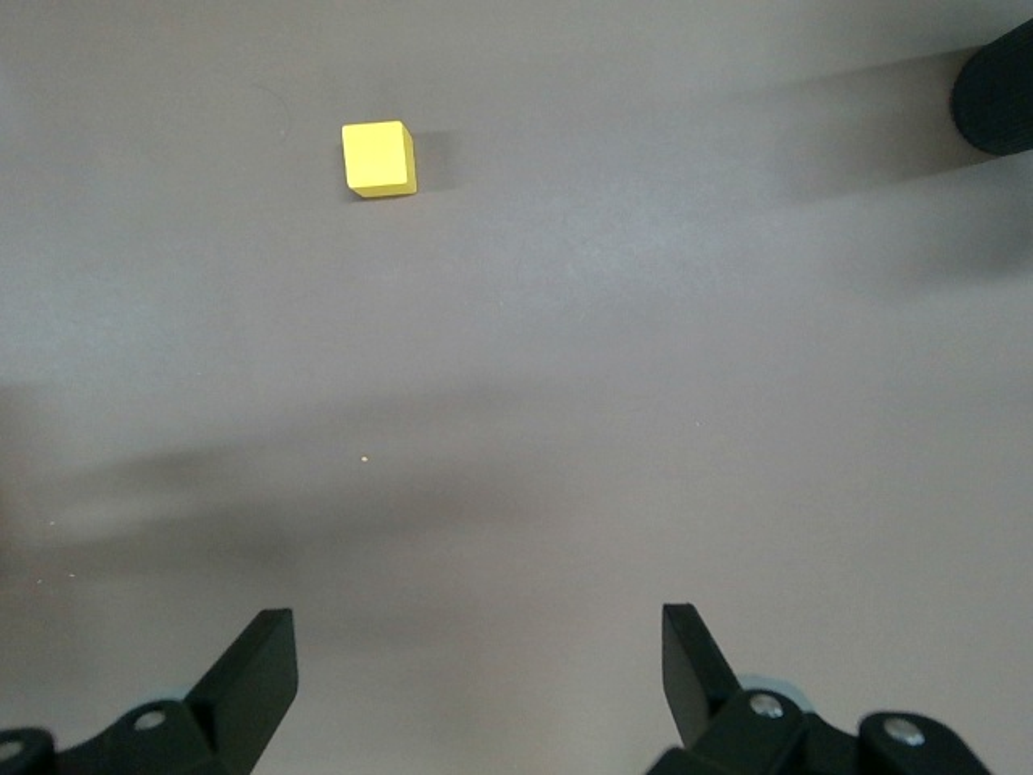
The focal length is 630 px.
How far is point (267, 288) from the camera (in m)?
0.569
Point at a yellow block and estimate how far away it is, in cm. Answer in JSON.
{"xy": [378, 149], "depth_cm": 49.9}
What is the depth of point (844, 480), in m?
0.585
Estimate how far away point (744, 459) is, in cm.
58.4
